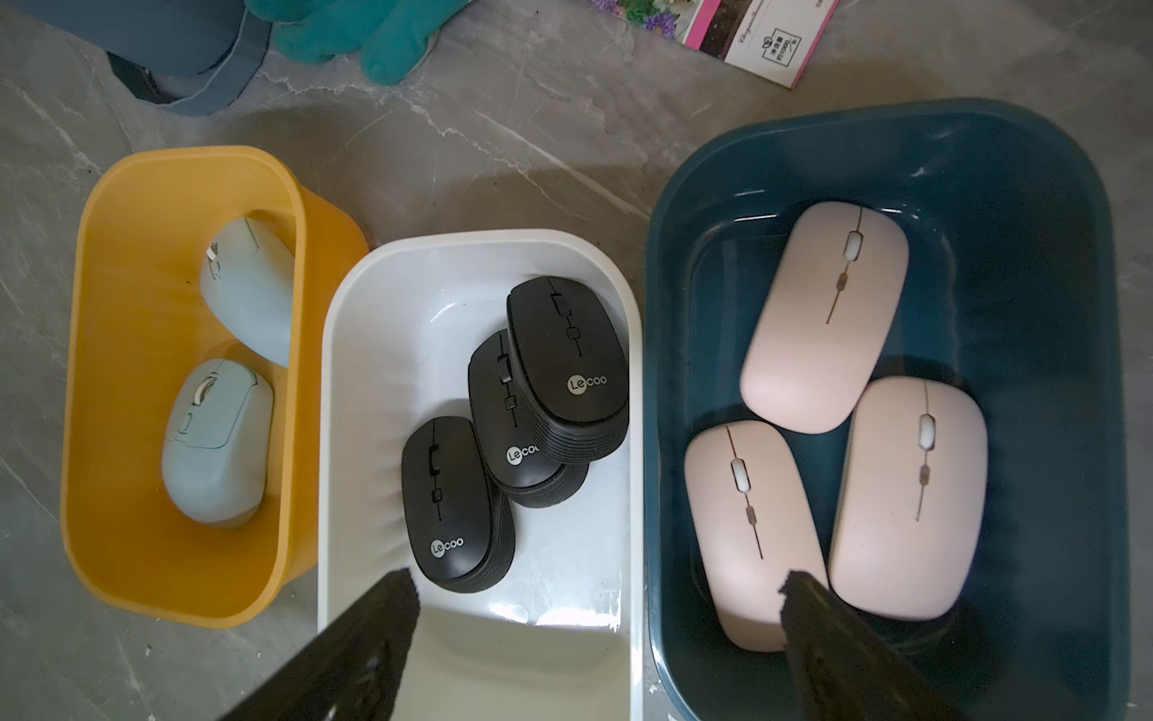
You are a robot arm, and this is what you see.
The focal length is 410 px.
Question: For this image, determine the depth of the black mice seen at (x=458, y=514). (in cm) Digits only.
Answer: 22.8

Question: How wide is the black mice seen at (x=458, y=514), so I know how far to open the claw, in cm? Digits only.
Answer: 5.9

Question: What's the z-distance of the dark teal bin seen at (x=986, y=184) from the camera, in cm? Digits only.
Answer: 17.3

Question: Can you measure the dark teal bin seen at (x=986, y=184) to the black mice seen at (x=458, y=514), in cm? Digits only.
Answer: 29.1

